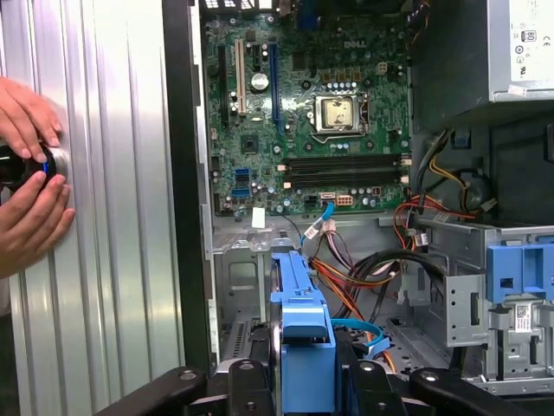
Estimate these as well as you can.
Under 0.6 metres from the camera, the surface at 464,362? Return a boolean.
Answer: true
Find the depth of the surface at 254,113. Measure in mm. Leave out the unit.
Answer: 410
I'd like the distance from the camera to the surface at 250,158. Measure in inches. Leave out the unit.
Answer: 16.3
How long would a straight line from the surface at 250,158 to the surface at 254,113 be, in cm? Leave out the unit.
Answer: 5.4
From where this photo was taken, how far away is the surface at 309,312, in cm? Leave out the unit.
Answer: 13.6
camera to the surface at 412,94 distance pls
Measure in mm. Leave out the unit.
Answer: 420
